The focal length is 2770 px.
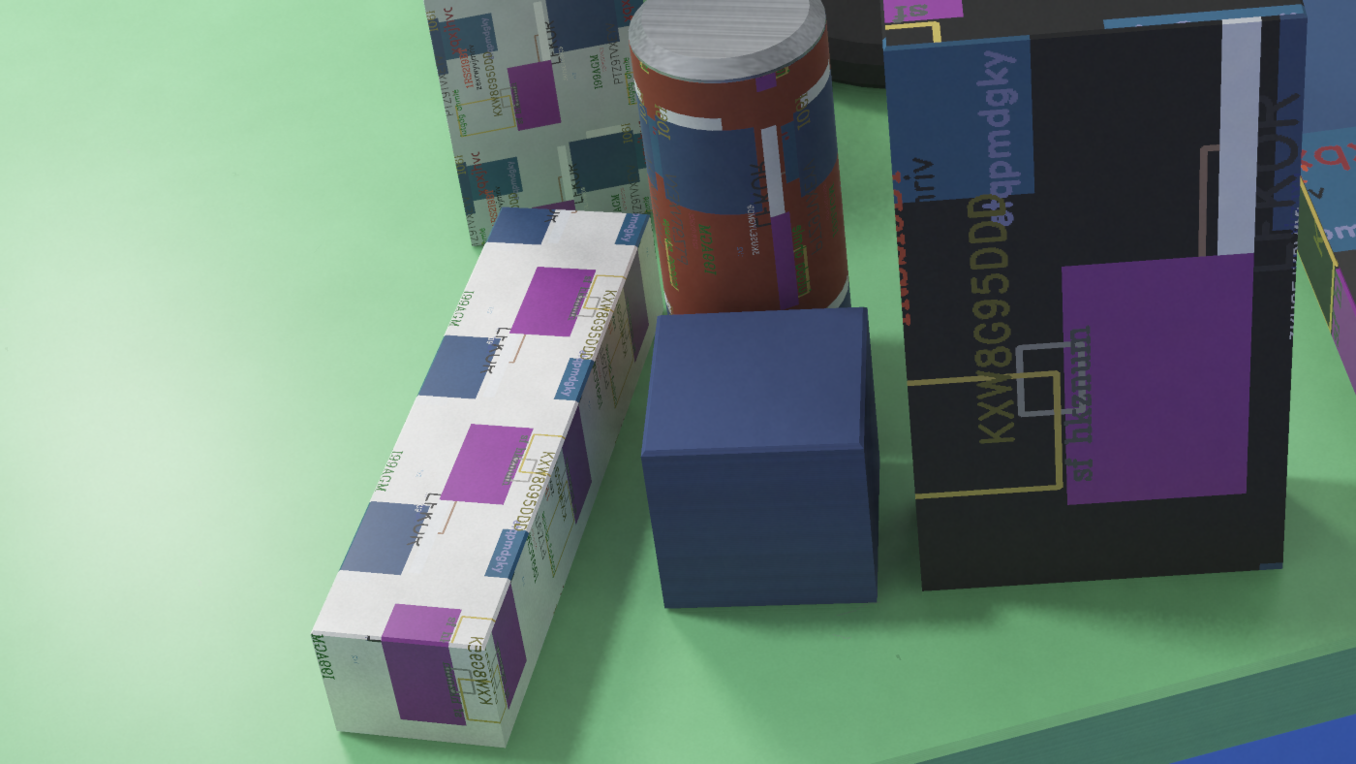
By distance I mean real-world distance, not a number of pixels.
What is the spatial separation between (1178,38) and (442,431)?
0.791 feet

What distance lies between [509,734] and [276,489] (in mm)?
129

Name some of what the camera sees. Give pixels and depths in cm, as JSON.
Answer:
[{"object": "box", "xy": [1096, 281], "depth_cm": 68.2}, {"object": "can", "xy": [741, 153], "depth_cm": 73.5}]

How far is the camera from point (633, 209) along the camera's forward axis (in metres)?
0.90

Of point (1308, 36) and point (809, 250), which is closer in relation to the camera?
point (809, 250)

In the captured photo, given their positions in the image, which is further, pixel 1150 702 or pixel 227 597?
pixel 227 597

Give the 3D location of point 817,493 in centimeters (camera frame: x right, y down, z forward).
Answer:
(3.7, 2.9, 72.6)

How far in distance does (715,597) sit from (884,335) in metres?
0.12

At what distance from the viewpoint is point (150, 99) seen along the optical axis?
982 millimetres

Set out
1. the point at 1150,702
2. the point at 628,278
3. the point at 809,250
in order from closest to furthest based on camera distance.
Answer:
the point at 1150,702, the point at 809,250, the point at 628,278

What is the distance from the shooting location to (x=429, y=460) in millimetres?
758

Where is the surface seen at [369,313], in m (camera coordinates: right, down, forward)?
(-0.097, -0.022, 0.874)

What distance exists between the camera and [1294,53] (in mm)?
638

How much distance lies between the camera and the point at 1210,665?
0.72 m

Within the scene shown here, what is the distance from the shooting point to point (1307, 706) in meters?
0.73

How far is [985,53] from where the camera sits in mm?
640

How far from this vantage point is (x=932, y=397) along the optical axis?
0.71 meters

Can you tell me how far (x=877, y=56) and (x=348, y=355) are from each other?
8.17 inches
